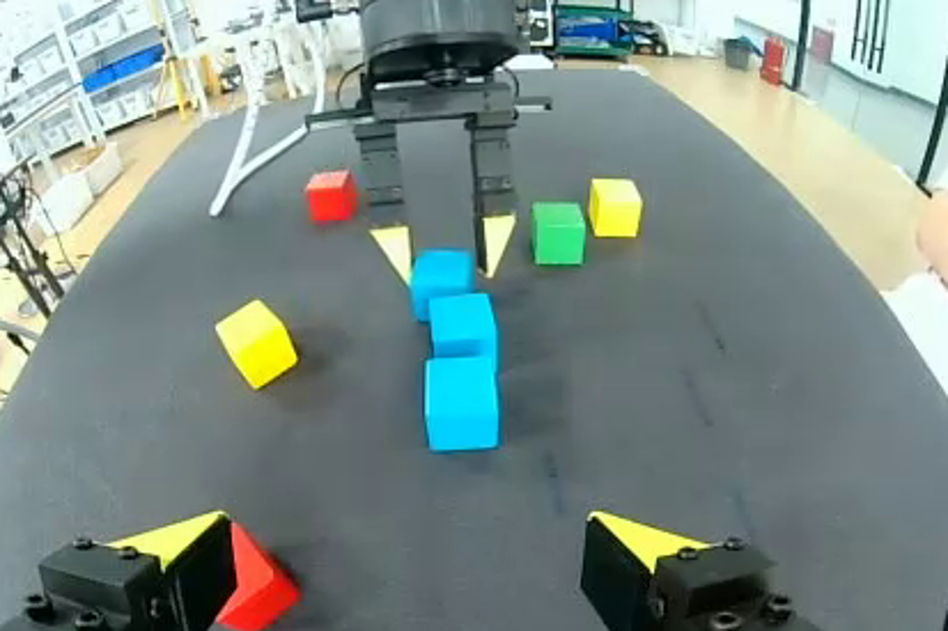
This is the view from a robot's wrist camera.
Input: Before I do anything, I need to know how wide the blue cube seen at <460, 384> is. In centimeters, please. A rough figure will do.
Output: 3 cm
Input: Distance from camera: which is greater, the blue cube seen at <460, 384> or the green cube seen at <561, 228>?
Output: the green cube
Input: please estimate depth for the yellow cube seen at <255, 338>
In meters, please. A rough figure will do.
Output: 0.24 m
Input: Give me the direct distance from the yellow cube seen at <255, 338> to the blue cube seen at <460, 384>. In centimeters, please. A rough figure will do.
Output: 11 cm
